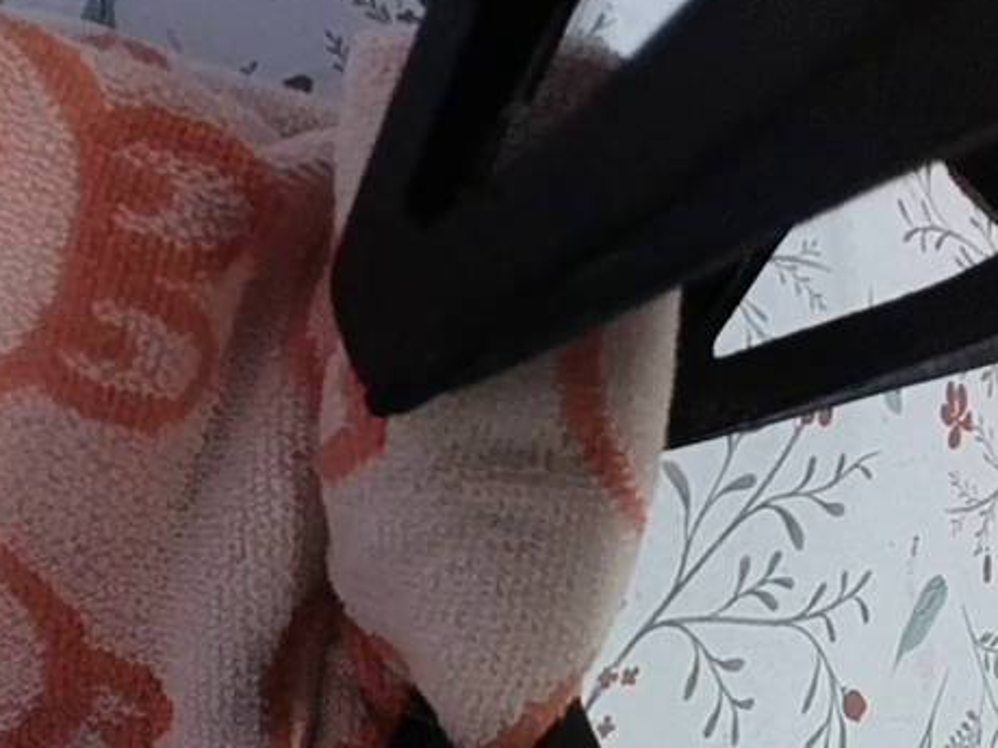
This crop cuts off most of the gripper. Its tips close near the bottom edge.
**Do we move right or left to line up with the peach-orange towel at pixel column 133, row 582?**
Left.

